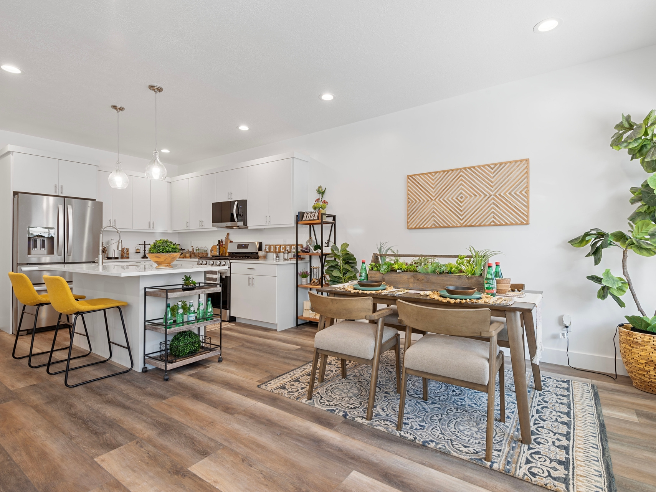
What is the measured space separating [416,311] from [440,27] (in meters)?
2.14

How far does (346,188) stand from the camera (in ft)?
15.3

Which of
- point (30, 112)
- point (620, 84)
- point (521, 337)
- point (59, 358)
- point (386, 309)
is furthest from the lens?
point (30, 112)

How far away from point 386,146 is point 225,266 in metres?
2.80

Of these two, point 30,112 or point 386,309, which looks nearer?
point 386,309

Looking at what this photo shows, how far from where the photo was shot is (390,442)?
76.3 inches

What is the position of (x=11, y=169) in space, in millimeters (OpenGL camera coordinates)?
(-4081, 988, -4511)

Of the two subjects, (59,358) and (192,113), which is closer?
(59,358)

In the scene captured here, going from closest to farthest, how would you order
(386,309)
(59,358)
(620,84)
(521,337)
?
(521,337) → (386,309) → (620,84) → (59,358)

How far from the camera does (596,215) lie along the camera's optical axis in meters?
3.00

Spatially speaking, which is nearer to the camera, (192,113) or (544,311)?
(544,311)

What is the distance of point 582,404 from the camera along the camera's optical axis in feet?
7.71

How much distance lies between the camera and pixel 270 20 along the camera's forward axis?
2499 mm

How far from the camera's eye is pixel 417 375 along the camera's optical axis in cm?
200

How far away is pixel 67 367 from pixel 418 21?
12.3 ft

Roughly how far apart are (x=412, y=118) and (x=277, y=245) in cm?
266

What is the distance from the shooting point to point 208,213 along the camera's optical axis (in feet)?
19.5

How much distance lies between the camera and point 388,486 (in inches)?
62.0

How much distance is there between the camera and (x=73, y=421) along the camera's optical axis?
2.19 m

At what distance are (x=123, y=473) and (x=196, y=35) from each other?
2.91 m

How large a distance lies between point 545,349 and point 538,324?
1428 mm

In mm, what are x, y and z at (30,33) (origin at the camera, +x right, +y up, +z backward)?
(-2271, 1622, -2666)

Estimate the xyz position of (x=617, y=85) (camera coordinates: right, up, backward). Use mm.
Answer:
(2520, 1402, -2937)
